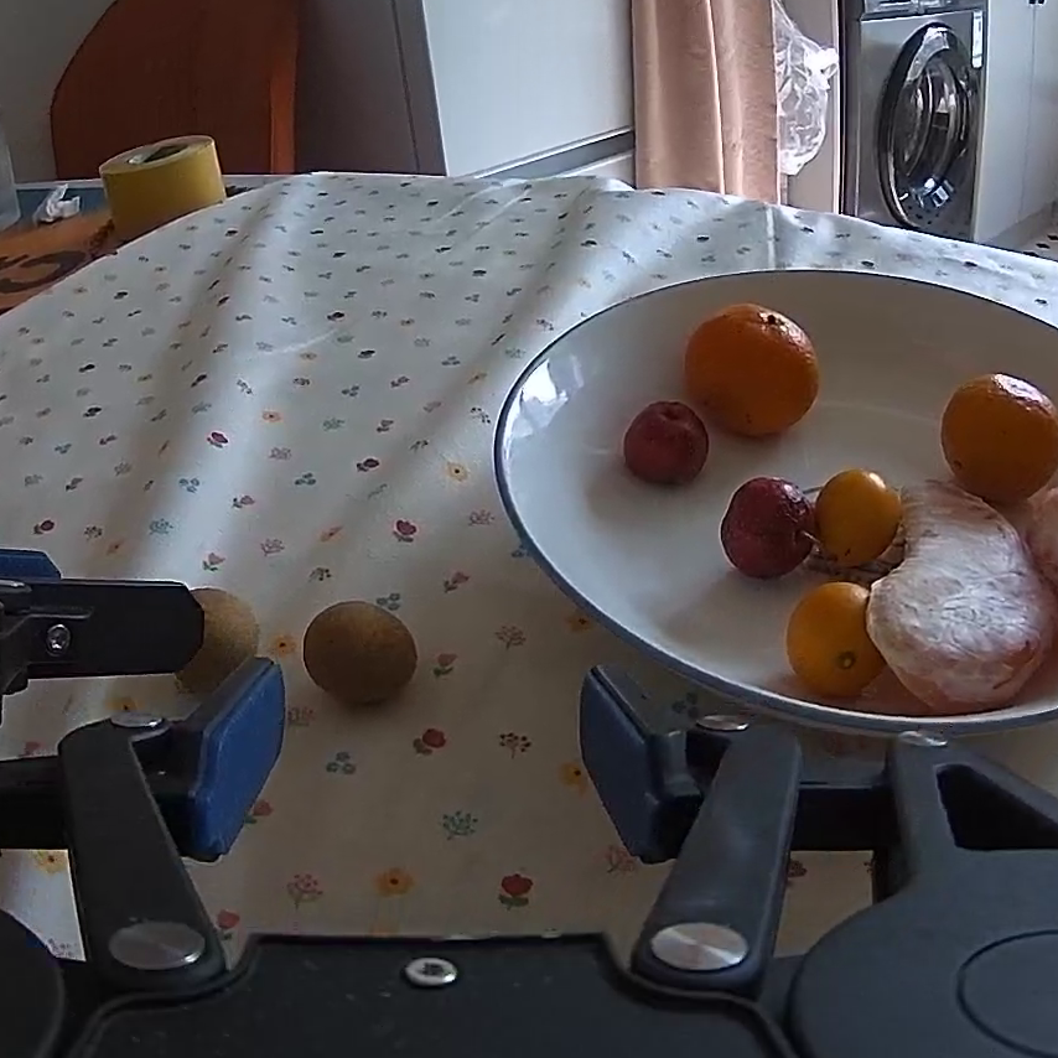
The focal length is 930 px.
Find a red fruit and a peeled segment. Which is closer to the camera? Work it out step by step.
Red fruit: at (667, 441), depth ~ 26.8 cm
Peeled segment: at (963, 621), depth ~ 17.3 cm
Depths: 17.3 < 26.8
Answer: peeled segment
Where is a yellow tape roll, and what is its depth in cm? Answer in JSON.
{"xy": [165, 179], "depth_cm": 56.3}
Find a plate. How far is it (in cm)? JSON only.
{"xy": [626, 548], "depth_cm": 25.2}
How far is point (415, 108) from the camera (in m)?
1.045
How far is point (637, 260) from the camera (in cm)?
42.8
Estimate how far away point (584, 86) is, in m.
1.146
